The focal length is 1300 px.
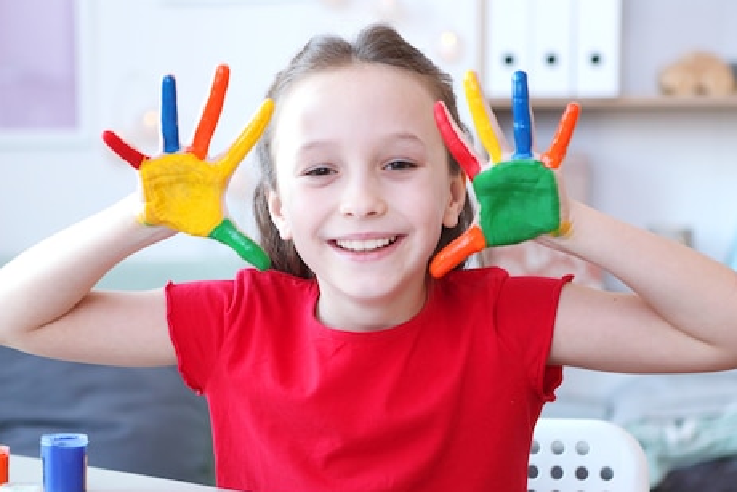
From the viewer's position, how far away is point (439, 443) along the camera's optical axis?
1.25 meters

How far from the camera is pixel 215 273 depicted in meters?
2.92

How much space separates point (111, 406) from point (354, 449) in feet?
3.53

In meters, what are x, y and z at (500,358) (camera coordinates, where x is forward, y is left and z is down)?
(1.28, -0.13, 0.11)

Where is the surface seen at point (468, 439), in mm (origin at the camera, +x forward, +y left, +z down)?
(1264, -98, 189)

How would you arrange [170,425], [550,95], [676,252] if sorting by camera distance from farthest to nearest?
[550,95] → [170,425] → [676,252]

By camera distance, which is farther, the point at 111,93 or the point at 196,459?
the point at 111,93

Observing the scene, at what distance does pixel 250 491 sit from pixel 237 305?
190 millimetres

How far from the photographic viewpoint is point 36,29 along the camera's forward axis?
3.04 meters

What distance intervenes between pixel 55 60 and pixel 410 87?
194 cm

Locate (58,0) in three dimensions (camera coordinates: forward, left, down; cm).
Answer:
(303, 73, -58)

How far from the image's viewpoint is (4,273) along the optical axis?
134 centimetres

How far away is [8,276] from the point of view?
52.2 inches

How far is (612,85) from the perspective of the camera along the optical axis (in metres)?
2.78

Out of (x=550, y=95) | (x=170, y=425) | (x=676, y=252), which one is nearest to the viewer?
(x=676, y=252)

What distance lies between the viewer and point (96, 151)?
3.05m

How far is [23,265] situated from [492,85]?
1702 mm

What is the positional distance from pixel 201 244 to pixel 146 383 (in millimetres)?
792

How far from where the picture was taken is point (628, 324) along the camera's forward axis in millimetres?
1262

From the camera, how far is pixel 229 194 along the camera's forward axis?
9.64 ft

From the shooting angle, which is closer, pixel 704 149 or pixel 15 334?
pixel 15 334

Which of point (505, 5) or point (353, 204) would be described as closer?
point (353, 204)

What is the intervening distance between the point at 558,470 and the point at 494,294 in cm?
19
